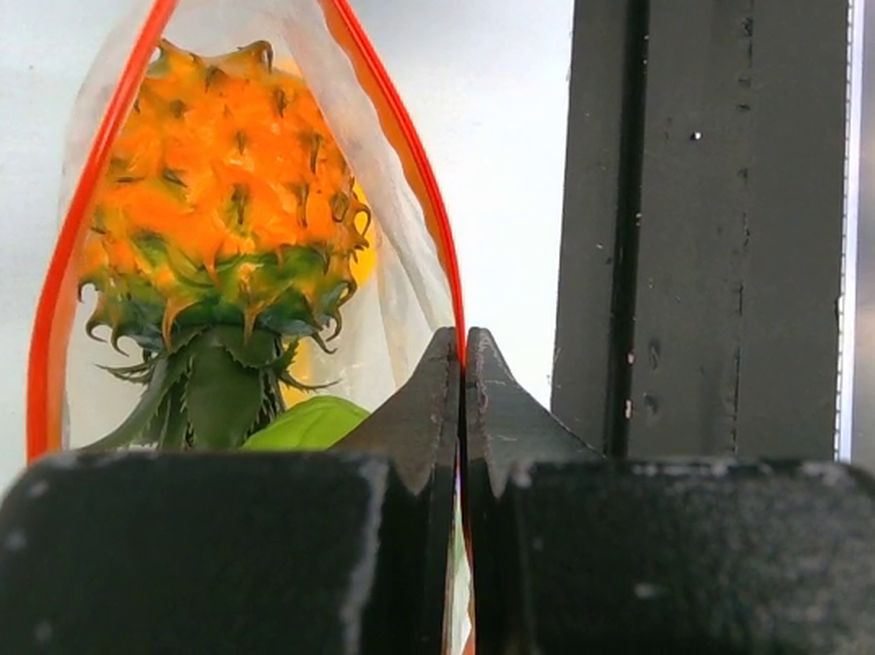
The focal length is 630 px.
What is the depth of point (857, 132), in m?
0.356
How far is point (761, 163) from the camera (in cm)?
35.1
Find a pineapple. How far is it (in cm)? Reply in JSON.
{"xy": [231, 215], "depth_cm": 18.0}
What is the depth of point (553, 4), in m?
0.355
